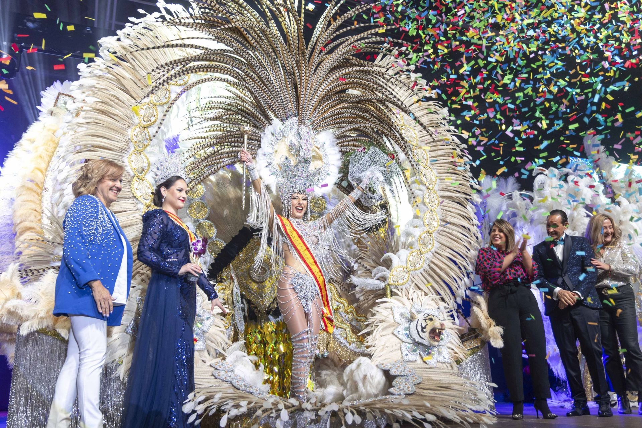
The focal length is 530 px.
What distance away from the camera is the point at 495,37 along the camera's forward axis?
550 centimetres

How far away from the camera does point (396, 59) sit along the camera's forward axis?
5.09 metres

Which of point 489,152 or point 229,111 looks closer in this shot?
point 229,111

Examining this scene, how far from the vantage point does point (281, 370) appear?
418 cm

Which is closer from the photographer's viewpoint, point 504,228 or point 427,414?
point 427,414

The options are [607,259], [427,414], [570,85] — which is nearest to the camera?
[427,414]

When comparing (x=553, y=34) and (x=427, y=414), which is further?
(x=553, y=34)

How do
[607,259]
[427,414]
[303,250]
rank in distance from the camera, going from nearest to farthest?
1. [427,414]
2. [303,250]
3. [607,259]

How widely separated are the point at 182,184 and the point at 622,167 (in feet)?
17.4

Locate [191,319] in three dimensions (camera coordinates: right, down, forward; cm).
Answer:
(-76, 62, 312)

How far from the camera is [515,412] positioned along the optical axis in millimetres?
3986

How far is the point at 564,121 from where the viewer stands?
20.6 ft

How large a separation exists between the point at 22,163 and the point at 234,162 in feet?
5.01

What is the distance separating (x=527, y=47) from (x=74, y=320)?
190 inches

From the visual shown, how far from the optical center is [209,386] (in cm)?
329

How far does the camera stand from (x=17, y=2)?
4602 millimetres

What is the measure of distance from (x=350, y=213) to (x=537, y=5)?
10.3 feet

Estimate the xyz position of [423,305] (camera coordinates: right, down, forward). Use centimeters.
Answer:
(80, 71, 415)

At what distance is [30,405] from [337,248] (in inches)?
94.2

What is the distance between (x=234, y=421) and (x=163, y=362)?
554 mm

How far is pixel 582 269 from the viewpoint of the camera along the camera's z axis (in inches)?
179

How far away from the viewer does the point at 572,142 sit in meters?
6.40

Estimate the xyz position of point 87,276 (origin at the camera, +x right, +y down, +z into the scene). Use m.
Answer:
(-1.17, 0.31, 2.67)
